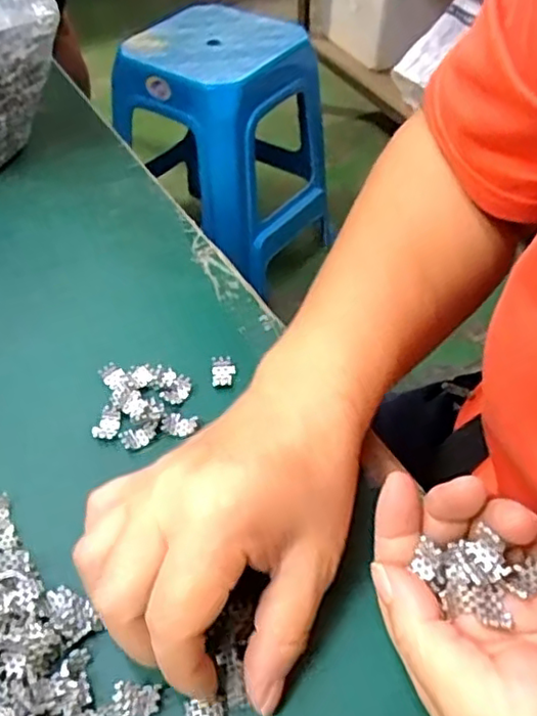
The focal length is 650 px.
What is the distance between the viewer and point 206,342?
0.368 metres

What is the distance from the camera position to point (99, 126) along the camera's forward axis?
1.684 ft

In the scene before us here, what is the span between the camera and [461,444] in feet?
1.164

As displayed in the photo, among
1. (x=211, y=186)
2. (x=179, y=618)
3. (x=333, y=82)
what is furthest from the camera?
(x=333, y=82)

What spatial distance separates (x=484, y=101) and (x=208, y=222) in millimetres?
946

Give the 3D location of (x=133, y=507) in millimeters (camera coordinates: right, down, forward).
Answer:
(-51, 56, 240)

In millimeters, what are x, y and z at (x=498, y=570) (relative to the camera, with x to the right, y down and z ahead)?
(80, 75, 235)

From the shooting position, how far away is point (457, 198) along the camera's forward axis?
0.316m

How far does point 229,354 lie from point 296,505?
14.4cm

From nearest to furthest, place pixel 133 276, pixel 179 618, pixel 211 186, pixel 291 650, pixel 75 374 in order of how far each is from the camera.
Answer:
1. pixel 179 618
2. pixel 291 650
3. pixel 75 374
4. pixel 133 276
5. pixel 211 186

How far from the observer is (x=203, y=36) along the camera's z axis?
3.817 feet

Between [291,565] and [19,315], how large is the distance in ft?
0.820

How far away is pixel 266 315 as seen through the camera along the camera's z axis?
375 mm

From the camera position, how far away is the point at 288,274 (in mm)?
1410

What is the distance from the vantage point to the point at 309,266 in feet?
4.754

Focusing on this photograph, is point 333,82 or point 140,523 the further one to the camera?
point 333,82

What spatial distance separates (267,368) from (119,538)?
0.313ft

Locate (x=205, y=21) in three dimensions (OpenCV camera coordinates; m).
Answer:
(-0.119, -0.611, 1.193)

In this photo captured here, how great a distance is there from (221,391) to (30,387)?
116mm

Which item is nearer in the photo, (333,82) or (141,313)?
(141,313)

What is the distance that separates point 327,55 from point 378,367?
5.023 ft

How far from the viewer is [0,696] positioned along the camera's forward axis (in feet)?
0.756

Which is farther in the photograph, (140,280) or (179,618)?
(140,280)
